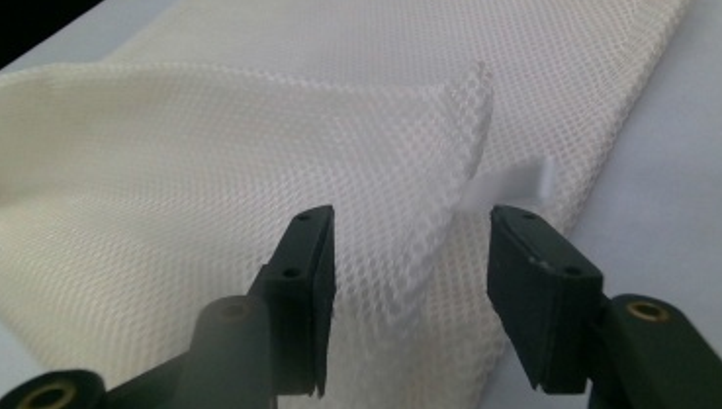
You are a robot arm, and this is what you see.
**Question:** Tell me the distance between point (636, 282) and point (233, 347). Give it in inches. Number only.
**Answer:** 5.5

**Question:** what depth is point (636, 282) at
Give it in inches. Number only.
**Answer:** 5.6

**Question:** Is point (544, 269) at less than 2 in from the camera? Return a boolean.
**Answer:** false

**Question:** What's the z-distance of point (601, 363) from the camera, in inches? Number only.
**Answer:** 2.6

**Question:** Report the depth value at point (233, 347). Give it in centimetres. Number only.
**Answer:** 6.1

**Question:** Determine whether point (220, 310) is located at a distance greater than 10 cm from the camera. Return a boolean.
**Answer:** false

